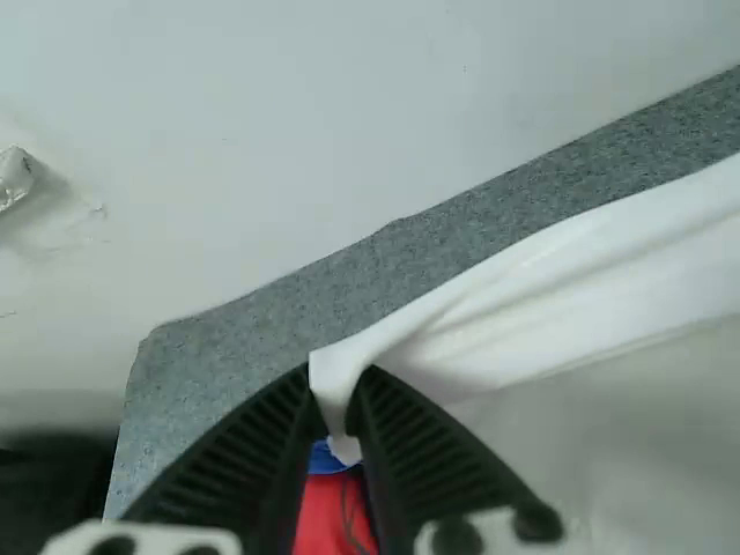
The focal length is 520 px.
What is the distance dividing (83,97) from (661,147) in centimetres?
51.0

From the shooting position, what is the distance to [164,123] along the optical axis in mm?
469

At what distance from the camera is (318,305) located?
22.38 inches

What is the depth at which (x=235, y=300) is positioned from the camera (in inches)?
25.32

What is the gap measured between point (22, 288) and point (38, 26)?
0.322 metres

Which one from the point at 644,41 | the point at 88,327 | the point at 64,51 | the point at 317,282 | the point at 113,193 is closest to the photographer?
the point at 64,51

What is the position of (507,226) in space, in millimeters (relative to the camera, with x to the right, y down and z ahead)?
(136, -52, 510)

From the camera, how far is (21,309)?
0.623 m

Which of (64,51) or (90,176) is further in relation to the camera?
(90,176)

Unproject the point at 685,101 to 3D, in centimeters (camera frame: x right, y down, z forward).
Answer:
(30.0, -16.8, 49.4)

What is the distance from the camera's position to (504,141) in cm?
52.0

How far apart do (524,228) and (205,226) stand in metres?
0.329

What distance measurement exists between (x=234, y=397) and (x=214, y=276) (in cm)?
14.8

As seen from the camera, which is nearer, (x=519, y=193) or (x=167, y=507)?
(x=167, y=507)

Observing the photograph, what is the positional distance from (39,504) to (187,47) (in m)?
0.534

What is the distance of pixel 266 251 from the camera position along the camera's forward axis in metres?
0.595

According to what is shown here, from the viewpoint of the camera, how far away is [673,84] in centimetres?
48.8

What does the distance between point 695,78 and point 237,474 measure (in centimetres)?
55.6

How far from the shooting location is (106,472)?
26.01 inches

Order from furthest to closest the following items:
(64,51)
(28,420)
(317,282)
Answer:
(28,420)
(317,282)
(64,51)

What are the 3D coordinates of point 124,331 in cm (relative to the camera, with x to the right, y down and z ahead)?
(-31.0, 6.7, 66.8)

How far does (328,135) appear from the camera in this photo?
49.6 centimetres

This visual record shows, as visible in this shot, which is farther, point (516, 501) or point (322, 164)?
point (322, 164)
